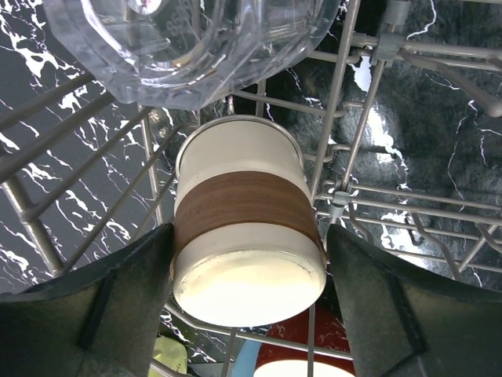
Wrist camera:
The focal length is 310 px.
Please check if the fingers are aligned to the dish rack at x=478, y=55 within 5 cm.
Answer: no
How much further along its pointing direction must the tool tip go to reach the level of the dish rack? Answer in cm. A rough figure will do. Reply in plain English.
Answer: The axial distance from the jaws to the dish rack is 6 cm.
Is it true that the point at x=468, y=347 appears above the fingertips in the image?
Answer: No.
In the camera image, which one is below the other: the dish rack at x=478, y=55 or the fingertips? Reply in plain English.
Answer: The fingertips appear below the dish rack at x=478, y=55 in the camera image.
